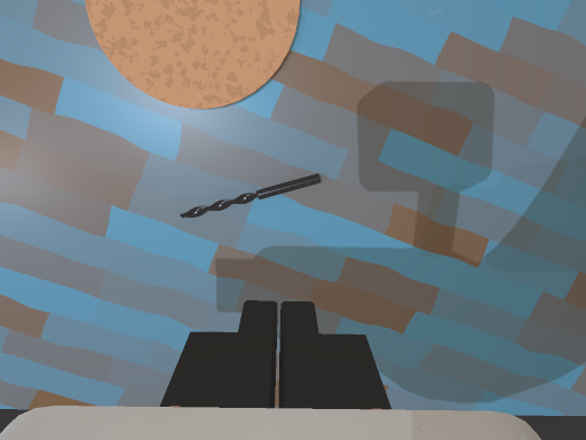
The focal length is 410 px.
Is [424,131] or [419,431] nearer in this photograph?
[419,431]

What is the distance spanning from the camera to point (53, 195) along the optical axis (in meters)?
0.185

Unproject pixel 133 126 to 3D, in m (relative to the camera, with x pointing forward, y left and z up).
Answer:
(0.178, 0.070, 0.041)

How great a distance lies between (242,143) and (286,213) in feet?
0.125

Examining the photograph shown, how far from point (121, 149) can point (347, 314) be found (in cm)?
13.3

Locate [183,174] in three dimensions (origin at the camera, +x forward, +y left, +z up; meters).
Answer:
(0.185, 0.050, 0.021)

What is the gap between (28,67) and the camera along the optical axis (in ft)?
0.558

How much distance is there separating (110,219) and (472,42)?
0.589 ft

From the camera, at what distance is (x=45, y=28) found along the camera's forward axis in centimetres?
16.7

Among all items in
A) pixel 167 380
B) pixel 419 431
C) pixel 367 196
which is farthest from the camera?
pixel 167 380

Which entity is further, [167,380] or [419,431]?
[167,380]

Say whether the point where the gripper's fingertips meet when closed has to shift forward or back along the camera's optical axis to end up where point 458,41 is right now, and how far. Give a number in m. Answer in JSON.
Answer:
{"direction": "forward", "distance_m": 0.051}

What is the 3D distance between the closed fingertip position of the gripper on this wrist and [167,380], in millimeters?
120

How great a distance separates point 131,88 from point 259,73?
2.19 inches

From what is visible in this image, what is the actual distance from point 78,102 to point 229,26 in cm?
7.3

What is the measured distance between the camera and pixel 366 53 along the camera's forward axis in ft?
0.571

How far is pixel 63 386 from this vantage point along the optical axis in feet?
0.692

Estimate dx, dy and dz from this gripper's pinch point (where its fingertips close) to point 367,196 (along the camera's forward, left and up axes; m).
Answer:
(0.068, -0.040, 0.044)

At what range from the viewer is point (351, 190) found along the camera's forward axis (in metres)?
0.190

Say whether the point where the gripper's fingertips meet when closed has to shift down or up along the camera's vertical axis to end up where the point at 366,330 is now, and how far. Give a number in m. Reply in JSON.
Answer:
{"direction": "down", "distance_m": 0.024}

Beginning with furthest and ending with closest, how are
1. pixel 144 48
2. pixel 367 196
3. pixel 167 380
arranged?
pixel 167 380 > pixel 367 196 > pixel 144 48

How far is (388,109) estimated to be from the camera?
0.593 feet

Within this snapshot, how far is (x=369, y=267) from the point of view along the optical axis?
20.0cm

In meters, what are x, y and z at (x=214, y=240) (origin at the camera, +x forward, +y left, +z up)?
(0.193, 0.037, -0.010)

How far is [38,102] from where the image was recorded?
174mm

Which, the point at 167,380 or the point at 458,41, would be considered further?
the point at 167,380

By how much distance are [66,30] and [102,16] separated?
18 mm
